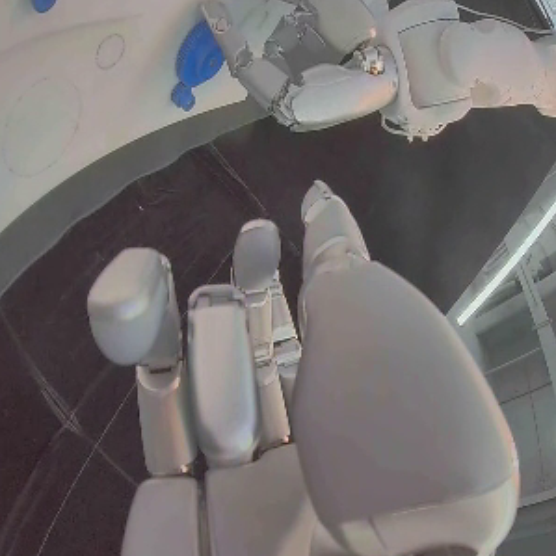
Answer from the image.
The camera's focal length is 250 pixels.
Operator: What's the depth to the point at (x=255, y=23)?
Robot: From where the picture was taken, the point at (x=255, y=23) is about 0.247 m away.
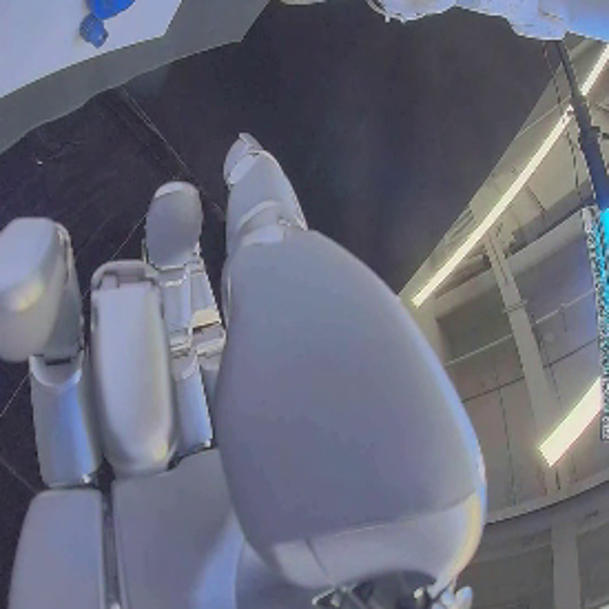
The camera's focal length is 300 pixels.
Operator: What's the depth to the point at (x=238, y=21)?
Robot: From where the picture was taken, the point at (x=238, y=21) is about 0.544 m away.
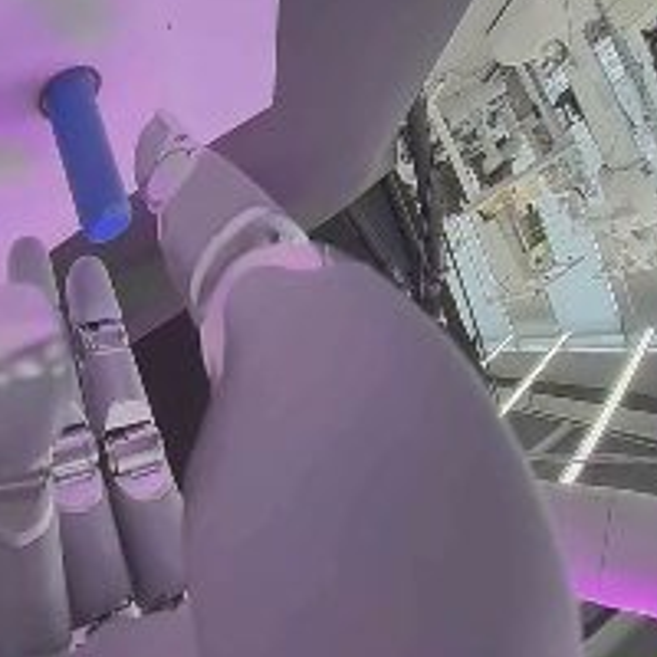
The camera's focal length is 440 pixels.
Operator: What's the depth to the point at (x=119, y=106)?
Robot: From where the picture was taken, the point at (x=119, y=106) is about 0.147 m away.
